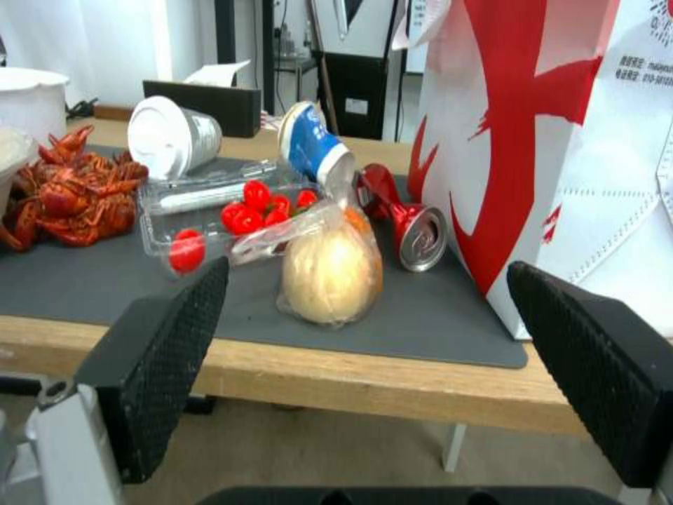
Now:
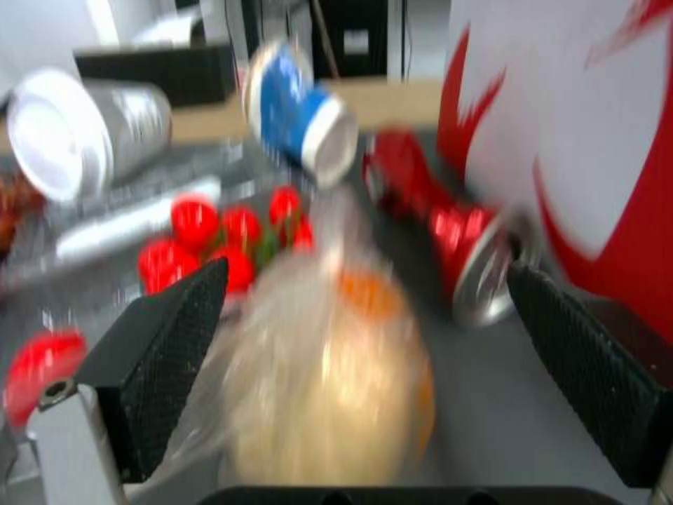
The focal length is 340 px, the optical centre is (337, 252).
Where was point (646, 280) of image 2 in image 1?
[485, 243]
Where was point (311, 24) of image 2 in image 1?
[318, 87]
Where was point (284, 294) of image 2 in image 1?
[321, 212]
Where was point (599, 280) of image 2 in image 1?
[471, 248]
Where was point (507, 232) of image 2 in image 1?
[428, 218]
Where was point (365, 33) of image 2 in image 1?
[365, 102]
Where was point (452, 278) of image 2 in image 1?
[399, 239]
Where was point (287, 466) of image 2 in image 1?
[318, 278]
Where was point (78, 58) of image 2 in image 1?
[146, 84]
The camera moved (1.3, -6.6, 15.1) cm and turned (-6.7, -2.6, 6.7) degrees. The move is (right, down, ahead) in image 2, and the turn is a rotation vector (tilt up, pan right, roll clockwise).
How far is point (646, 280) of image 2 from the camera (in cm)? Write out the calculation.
Same point in image 1: (485, 243)
Lens distortion: small
With the camera's turn undone = (485, 243) rotated by (6.7, 2.6, -6.7) degrees = (501, 184)
Shift in x = 501 - 646 = -145 px
Pixels from centre = 501 - 337 = 164 px
Depth = (focal length * move right - pixels from centre * move ahead) / shift = (340 * 1.3 - 164 * 15.1) / (-145) = (442 - 2476.4) / (-145) = -2034.4 / (-145) = 14.0 cm
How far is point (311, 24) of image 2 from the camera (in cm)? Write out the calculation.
Same point in image 1: (318, 87)
Lens distortion: small, but non-square pixels can throw off triangulation
Depth by eye ≈ 238.7 cm
